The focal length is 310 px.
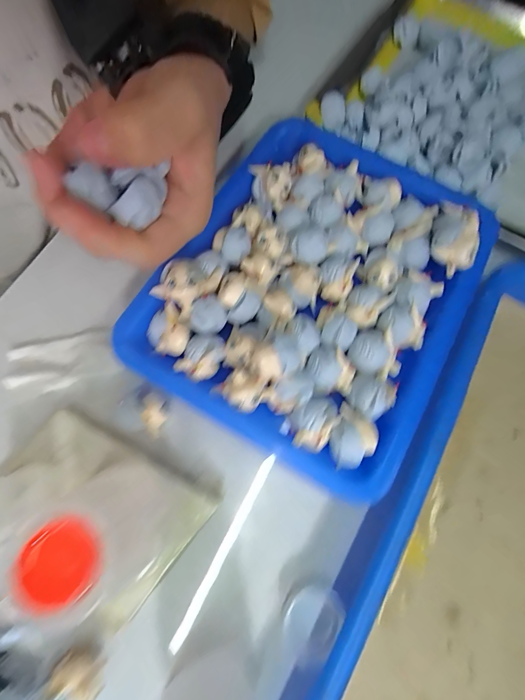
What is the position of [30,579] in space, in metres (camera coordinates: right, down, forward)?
(-0.079, 0.078, 0.104)

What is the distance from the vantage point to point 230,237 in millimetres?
193

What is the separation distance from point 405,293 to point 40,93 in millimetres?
239

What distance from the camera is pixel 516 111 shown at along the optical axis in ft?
0.775

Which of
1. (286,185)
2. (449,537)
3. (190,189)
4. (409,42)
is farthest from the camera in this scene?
(409,42)

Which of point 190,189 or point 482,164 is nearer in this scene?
point 190,189

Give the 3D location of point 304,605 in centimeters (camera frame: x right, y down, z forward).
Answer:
(2.2, 13.0, 15.7)

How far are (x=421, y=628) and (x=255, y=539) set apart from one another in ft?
0.312

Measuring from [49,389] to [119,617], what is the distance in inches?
5.02

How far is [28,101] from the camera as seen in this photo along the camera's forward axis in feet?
0.561

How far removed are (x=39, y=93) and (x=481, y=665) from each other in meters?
0.383

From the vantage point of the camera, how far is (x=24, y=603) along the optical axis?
0.332ft

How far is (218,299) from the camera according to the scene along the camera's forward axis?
0.185 m

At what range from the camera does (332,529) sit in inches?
6.44

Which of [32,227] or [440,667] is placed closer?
[440,667]

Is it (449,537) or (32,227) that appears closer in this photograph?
(449,537)

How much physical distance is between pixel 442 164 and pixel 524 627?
0.954ft

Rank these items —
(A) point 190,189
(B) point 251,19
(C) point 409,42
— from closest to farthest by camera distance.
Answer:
(A) point 190,189
(B) point 251,19
(C) point 409,42

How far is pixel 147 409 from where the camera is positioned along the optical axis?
0.172 metres

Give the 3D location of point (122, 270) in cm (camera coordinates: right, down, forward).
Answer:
(-9.7, -5.5, 21.4)

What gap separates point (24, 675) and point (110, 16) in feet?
1.039

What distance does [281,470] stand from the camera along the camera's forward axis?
179 millimetres

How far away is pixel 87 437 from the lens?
0.577 feet
